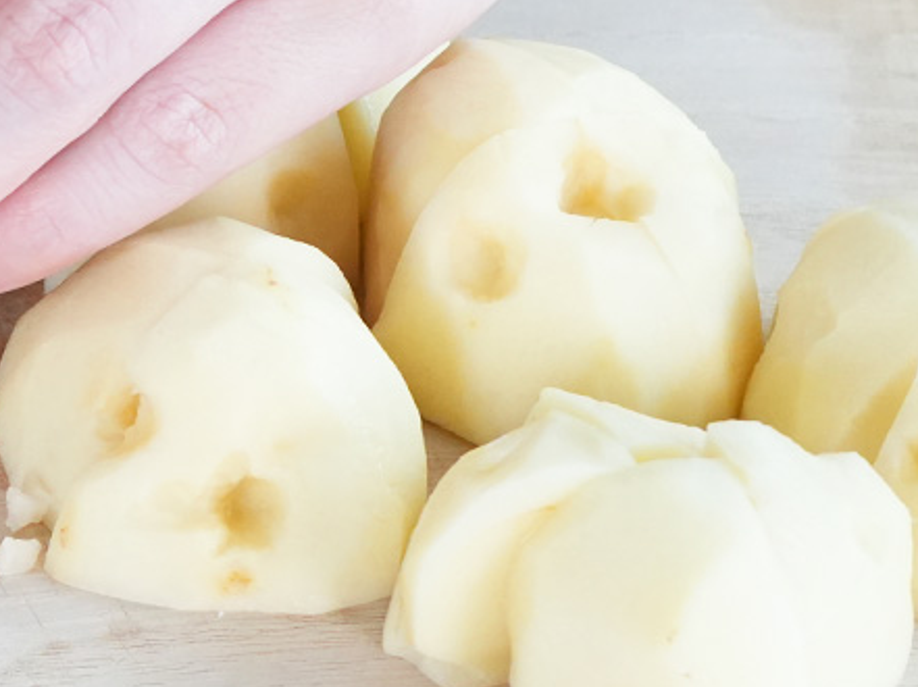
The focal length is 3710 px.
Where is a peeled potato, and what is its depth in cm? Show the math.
Pixel: (663, 604)
Endpoints: (406, 546), (902, 665)
Apparent span = √((902 − 406)² + (665 − 546)²) = 510 px
True span ≈ 7.6 cm
Depth = focal length × true span ÷ apparent span = 3710 × 7.6 ÷ 510 = 55.3 cm
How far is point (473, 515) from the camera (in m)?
0.562
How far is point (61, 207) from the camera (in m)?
0.587
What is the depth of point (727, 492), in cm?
55.4
